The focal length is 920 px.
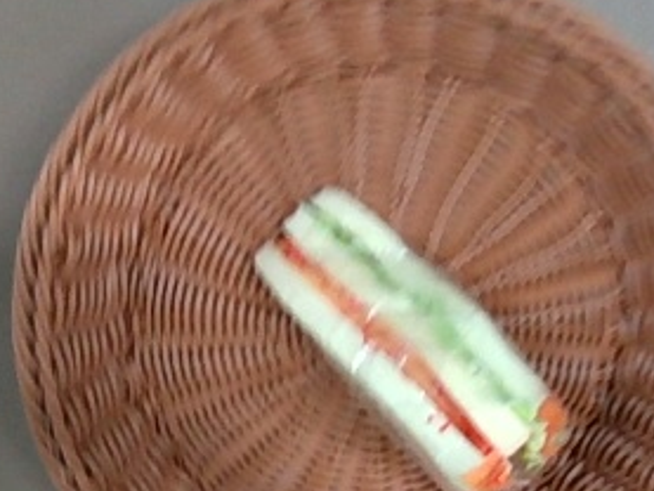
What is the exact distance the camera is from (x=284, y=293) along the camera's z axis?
0.37 m

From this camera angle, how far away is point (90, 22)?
0.41 m

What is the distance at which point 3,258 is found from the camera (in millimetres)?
424

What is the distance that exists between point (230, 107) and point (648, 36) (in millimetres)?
179

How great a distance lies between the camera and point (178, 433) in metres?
0.42

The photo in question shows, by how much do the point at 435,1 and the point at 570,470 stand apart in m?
0.21

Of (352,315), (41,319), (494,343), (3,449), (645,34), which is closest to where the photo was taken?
(494,343)

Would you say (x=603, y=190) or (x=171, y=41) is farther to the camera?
(x=603, y=190)

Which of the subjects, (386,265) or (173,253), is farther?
(173,253)

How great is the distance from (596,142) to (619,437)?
12.7 cm

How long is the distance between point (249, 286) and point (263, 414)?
0.06 meters

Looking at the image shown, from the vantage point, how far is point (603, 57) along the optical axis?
13.83 inches

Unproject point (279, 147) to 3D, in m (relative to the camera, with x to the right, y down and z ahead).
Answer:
(-0.020, -0.041, 0.400)

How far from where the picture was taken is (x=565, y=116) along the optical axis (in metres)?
0.38

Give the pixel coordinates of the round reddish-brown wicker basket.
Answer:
(161, 487)

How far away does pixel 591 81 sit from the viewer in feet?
1.18

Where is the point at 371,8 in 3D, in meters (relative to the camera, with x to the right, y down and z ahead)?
(0.017, -0.090, 0.366)

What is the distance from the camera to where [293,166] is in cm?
40.1
